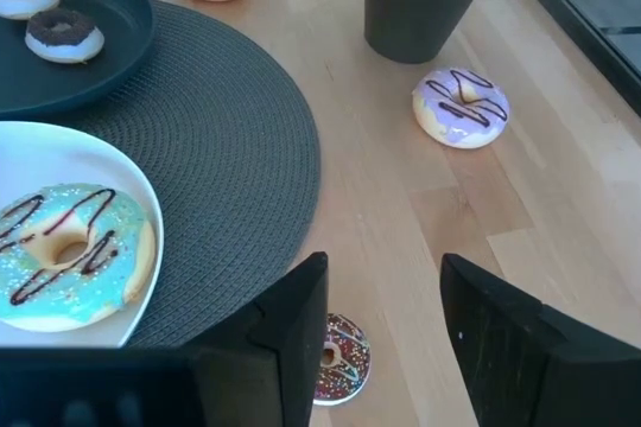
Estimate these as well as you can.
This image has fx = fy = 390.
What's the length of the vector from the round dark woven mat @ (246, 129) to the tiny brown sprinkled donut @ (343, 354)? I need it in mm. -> 188 mm
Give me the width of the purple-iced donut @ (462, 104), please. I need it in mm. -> 81 mm
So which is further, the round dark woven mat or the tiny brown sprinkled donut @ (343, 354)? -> the round dark woven mat
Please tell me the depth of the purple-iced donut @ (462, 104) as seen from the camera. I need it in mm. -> 321 mm
